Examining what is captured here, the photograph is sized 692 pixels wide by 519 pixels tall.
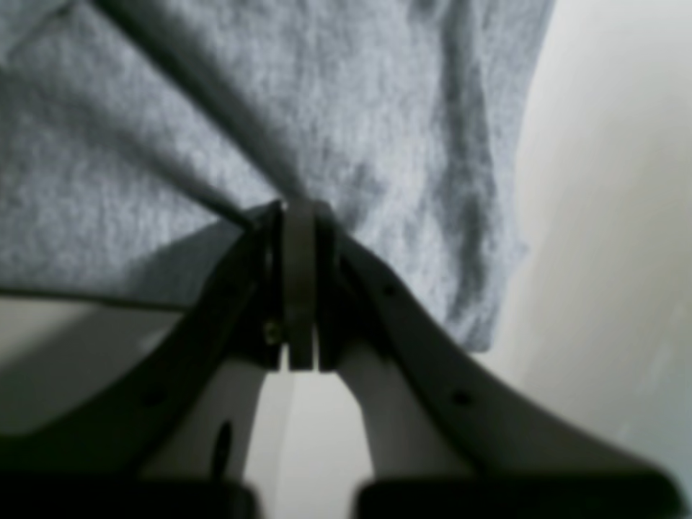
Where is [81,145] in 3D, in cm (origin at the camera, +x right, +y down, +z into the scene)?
(-6.5, -2.8, 9.0)

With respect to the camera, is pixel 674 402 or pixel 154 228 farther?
pixel 674 402

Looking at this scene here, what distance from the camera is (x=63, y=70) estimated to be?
85 millimetres

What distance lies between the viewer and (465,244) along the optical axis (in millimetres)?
152

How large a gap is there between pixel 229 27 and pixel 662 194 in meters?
0.20

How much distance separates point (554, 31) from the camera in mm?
149

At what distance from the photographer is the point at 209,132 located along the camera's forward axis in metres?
0.10

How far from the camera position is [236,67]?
9.9 cm

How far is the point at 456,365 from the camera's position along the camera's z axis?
6.6 centimetres

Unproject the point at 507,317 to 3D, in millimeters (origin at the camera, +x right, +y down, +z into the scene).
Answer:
(68, 25, 175)

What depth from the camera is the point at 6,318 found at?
0.09 metres

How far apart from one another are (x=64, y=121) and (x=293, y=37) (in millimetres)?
61

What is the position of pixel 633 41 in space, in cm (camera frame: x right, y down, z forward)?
(11.1, -8.4, 16.2)

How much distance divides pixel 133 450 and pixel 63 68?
87 millimetres

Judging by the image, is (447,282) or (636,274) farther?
(636,274)

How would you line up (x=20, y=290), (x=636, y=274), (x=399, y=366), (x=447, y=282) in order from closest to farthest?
(x=399, y=366) → (x=20, y=290) → (x=447, y=282) → (x=636, y=274)

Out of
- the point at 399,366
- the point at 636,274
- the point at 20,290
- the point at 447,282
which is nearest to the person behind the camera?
the point at 399,366

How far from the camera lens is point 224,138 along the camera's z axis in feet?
0.35

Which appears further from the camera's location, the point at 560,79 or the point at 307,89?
the point at 560,79

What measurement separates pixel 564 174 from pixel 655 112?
0.05m

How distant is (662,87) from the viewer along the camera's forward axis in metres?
0.17

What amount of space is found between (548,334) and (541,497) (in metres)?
0.17

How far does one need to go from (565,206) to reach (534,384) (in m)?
0.09
